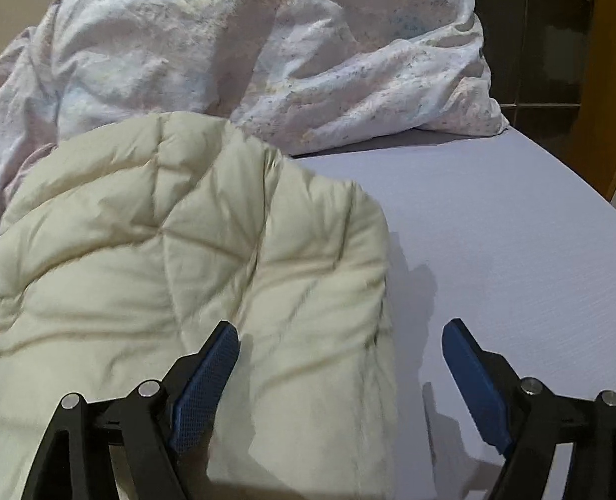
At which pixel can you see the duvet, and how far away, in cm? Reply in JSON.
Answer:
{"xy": [242, 44], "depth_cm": 26.5}

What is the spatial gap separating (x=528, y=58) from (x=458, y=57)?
0.834m

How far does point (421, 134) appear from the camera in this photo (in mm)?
336

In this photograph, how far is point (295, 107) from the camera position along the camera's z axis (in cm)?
28.8

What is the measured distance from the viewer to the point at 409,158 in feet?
0.987

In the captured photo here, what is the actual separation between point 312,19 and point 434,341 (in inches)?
12.48

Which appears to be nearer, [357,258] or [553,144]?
[357,258]

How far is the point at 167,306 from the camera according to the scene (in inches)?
4.55

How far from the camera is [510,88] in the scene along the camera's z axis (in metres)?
0.781

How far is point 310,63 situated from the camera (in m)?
0.274

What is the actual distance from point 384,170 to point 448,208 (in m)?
0.080

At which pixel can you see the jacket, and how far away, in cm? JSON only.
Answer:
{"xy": [167, 269], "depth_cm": 12.1}

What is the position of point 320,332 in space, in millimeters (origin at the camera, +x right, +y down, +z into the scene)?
(4, 31, 112)

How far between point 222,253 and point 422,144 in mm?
278

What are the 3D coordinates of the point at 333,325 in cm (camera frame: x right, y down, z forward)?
(0.9, 2.8, 11.4)

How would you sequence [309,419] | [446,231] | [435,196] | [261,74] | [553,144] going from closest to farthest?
[309,419], [446,231], [435,196], [261,74], [553,144]

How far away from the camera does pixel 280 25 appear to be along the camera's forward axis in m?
0.266

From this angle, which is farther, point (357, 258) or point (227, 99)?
point (227, 99)

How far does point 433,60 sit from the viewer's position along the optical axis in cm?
27.9

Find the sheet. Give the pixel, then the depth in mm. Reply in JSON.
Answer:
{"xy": [541, 244], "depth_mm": 190}
